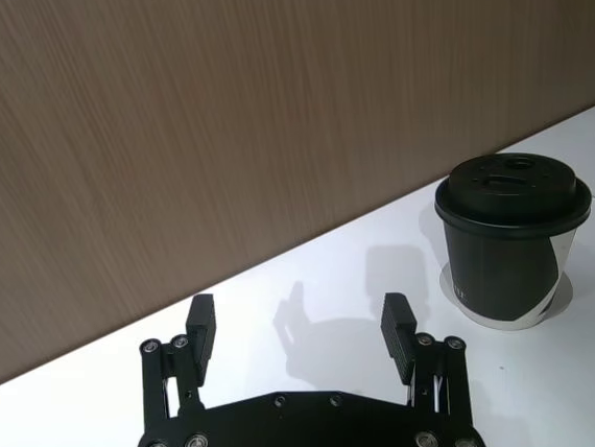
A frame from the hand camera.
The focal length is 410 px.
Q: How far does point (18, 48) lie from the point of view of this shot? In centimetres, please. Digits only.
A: 25.3
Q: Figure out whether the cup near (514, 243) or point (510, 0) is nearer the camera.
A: cup near (514, 243)
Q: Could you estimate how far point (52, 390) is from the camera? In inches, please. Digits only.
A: 12.1
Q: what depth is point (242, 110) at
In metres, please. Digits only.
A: 0.341
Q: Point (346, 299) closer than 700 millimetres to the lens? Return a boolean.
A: True
